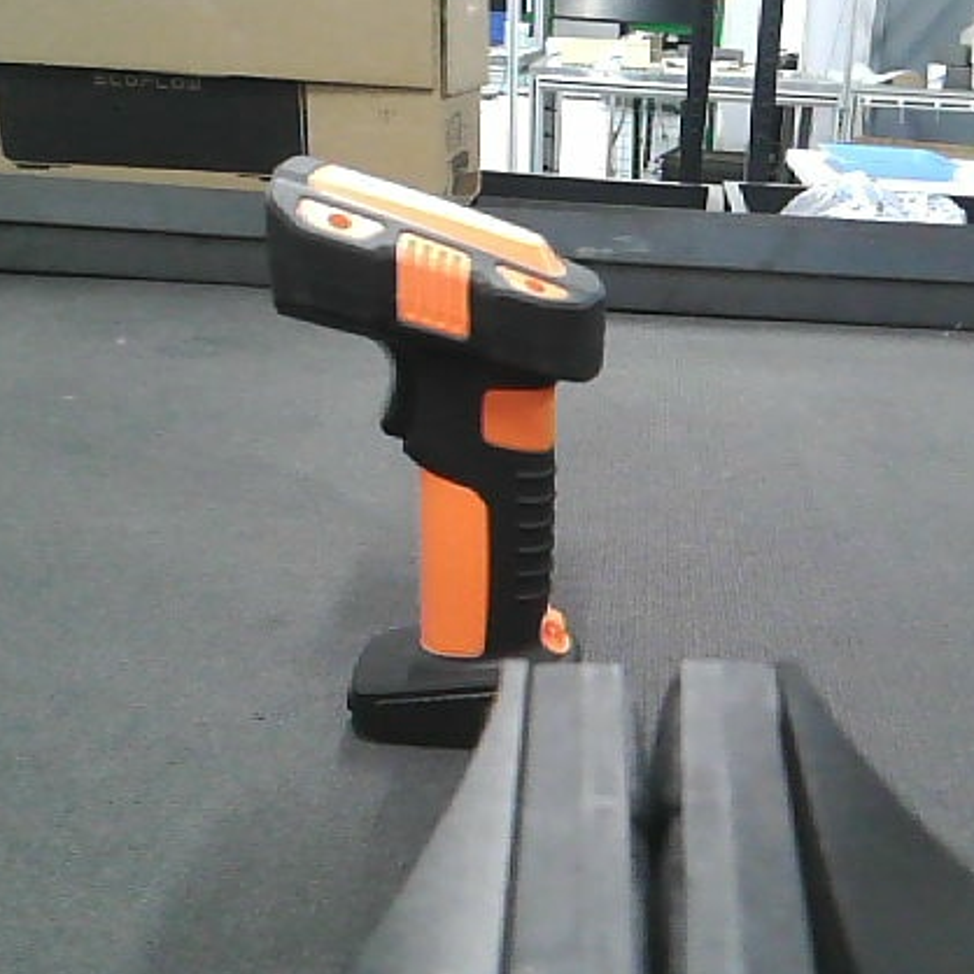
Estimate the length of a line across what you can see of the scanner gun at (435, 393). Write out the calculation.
Real size ≈ 17.9 cm
Opposite edges: (435, 196), (435, 744)
Apparent size = 744 − 196 = 548 px
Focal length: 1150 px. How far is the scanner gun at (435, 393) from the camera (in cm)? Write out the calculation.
Distance = focal length × real size ÷ apparent size = 1150 × 17.9 ÷ 548 = 37.6 cm
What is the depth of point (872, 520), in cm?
57.9
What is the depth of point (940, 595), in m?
0.507
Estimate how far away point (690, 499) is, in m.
0.595
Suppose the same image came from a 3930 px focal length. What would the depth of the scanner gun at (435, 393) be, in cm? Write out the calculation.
Distance = focal length × real size ÷ apparent size = 3930 × 17.9 ÷ 548 = 128.4 cm
